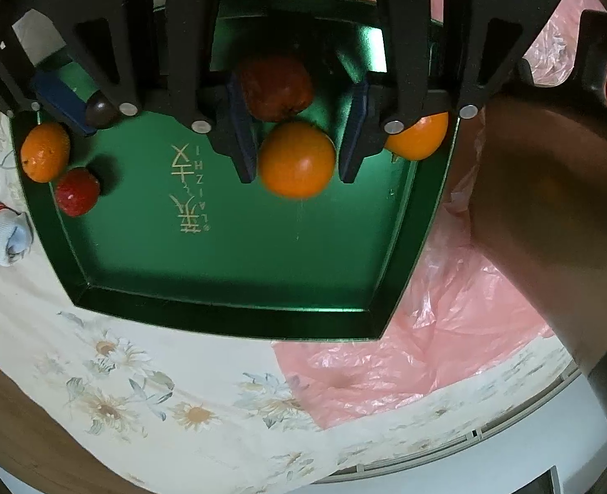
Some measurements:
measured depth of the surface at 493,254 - 14.0 cm
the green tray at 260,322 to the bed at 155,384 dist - 26.4 cm
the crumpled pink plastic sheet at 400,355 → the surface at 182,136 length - 26.5 cm
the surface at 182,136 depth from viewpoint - 12.8 cm
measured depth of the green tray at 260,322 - 19.8 cm
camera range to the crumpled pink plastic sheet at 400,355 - 23.0 cm
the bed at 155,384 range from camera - 30.1 cm
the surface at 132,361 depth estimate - 26.3 cm
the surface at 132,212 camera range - 15.5 cm
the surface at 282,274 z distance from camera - 18.9 cm
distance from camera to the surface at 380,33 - 9.6 cm
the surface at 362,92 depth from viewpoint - 6.9 cm
